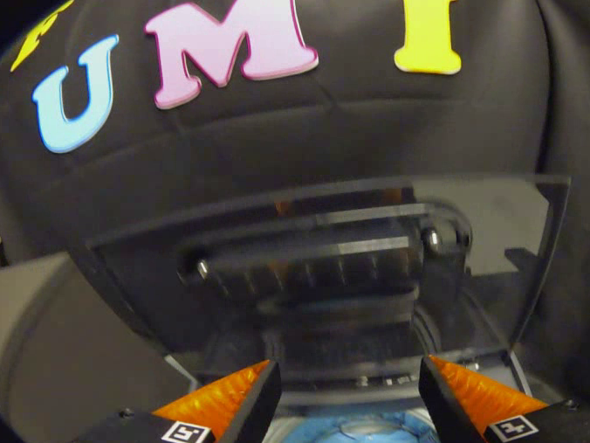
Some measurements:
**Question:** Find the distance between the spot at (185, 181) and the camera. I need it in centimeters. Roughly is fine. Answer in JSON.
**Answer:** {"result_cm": 63}

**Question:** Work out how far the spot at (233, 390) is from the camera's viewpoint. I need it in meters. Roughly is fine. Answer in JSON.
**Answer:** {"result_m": 0.10}

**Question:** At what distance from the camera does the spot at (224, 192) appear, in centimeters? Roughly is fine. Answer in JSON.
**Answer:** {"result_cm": 65}

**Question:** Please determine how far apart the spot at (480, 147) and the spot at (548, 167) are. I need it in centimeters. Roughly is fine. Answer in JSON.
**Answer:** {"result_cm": 20}

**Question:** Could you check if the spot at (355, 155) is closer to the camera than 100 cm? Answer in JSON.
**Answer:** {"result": true}

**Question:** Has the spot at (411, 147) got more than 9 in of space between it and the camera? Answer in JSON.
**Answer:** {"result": true}

